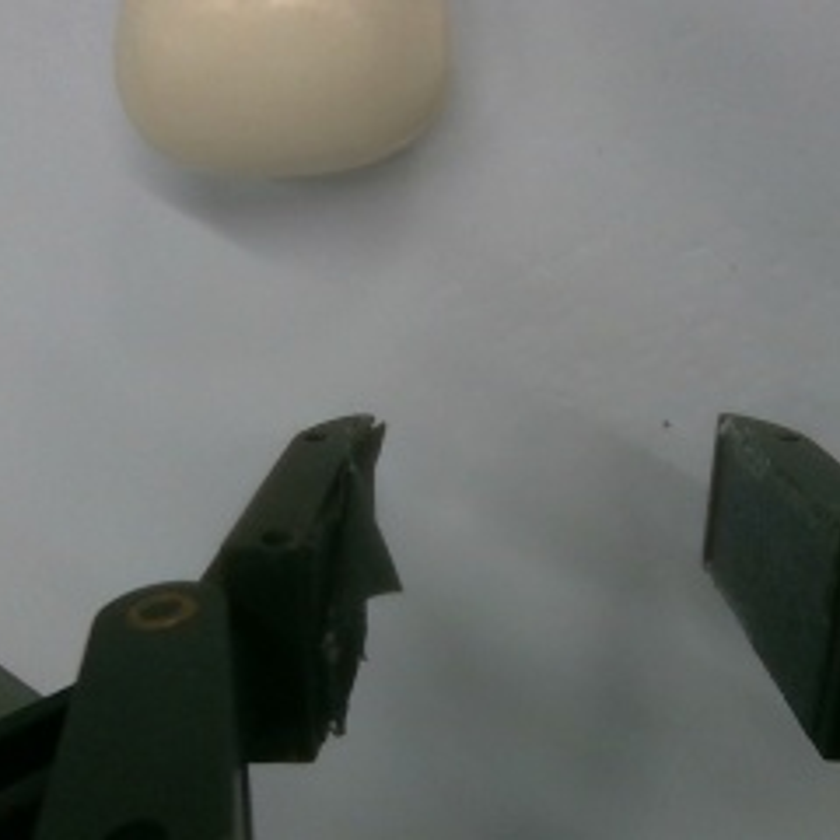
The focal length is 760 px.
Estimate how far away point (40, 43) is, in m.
0.136
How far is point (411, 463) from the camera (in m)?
0.133
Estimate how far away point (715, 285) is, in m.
0.130
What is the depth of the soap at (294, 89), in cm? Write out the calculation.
Actual size: about 4.8 cm
Edge pixels: (120, 89), (446, 89)
Size in pixels = 446 - 120 = 326 px
Distance from the camera = focal length * actual size / size in pixels = 760 * 4.8 / 326 = 11.2 cm
